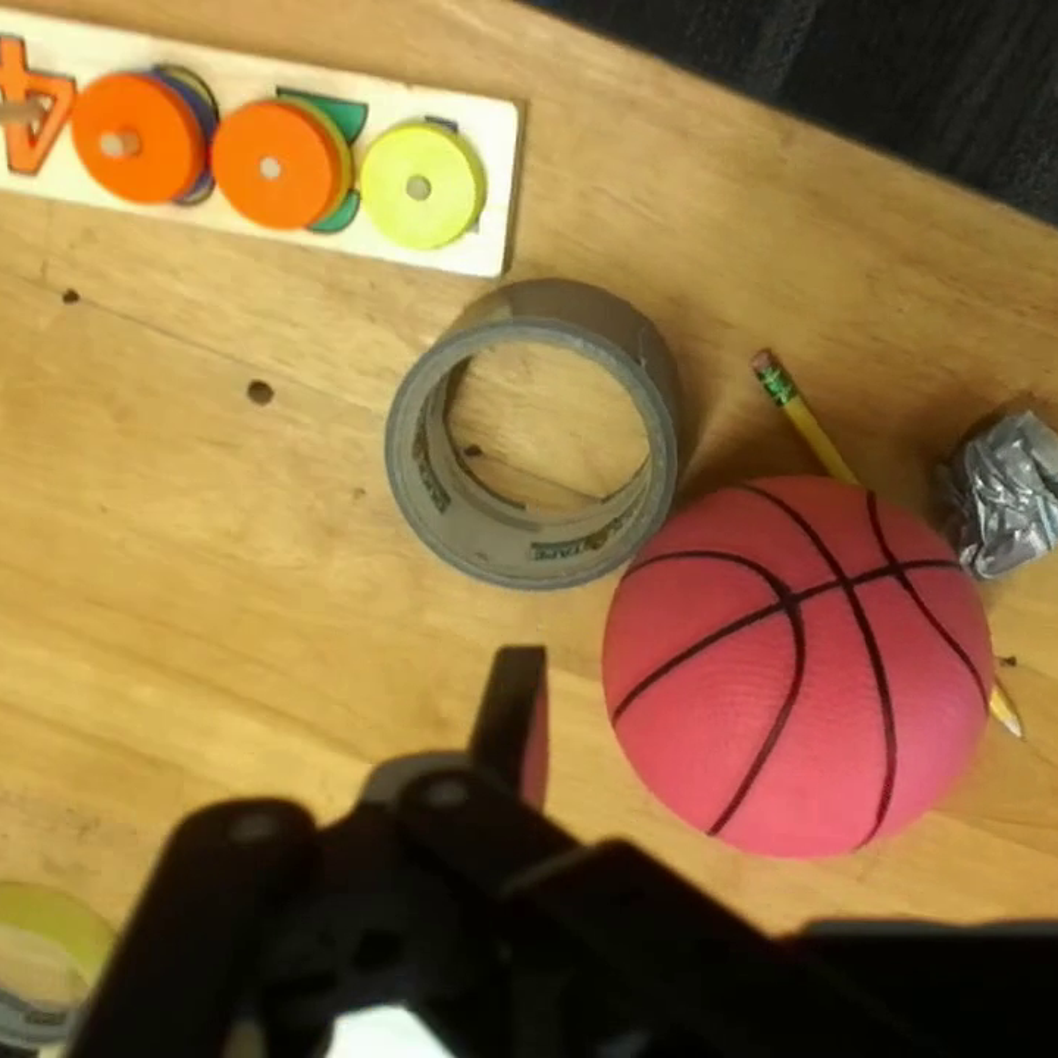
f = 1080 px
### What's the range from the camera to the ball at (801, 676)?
281 millimetres

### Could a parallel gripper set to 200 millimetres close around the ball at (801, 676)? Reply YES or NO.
YES

